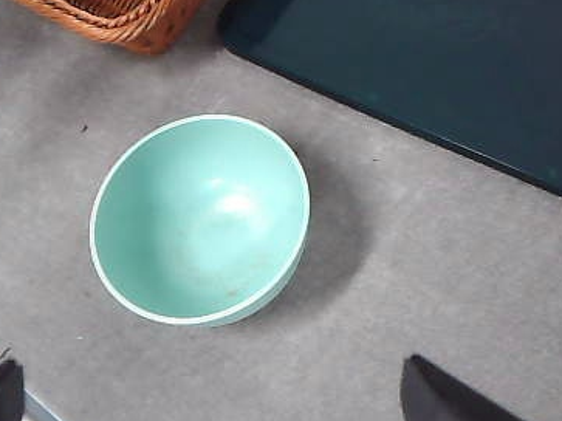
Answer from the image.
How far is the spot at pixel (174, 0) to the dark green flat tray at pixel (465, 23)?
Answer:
7.0 inches.
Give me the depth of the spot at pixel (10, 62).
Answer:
20.1 inches.
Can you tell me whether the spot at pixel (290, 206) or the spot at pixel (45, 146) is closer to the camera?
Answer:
The spot at pixel (290, 206).
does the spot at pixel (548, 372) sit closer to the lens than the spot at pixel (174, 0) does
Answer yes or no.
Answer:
Yes.
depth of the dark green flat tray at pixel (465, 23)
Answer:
17.3 inches.
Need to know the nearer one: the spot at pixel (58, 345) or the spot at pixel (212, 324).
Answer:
The spot at pixel (212, 324).
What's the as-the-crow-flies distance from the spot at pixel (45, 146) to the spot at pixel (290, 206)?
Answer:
7.6 inches.
